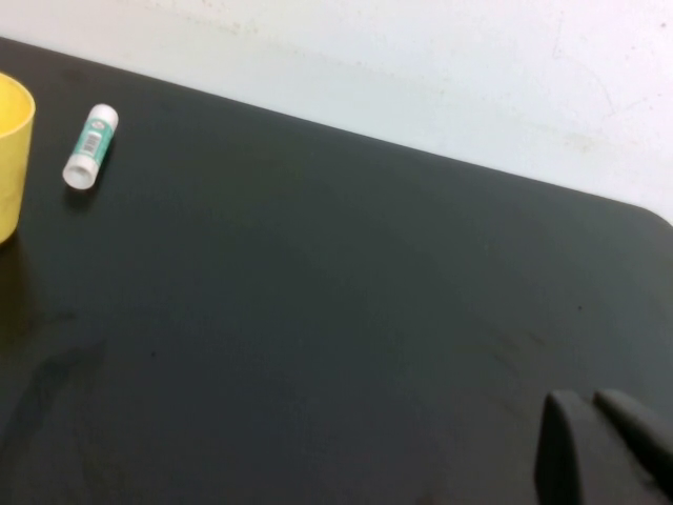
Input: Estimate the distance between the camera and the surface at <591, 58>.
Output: ~609 mm
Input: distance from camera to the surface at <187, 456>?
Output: ~315 mm
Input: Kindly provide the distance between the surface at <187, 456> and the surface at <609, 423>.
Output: ~253 mm
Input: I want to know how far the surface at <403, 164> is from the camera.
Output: ~613 mm
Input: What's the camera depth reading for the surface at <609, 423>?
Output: ~100 mm
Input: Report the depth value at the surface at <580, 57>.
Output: ~608 mm
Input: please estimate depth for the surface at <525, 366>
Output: ~444 mm
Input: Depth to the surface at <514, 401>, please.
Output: ~415 mm
